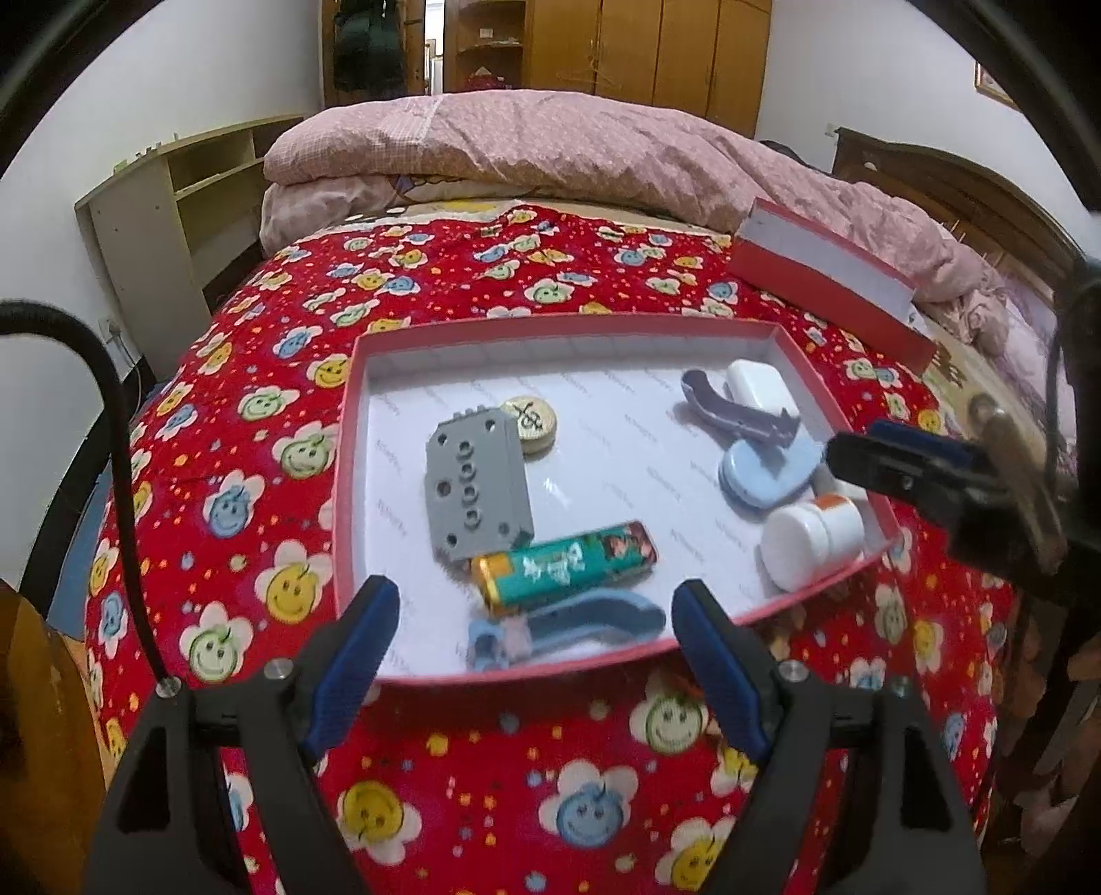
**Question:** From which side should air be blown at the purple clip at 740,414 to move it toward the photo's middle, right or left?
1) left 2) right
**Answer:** 2

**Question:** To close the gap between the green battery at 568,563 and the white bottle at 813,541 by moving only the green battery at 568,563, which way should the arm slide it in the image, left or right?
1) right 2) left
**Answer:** 1

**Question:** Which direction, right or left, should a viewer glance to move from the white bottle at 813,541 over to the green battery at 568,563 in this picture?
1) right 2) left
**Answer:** 2

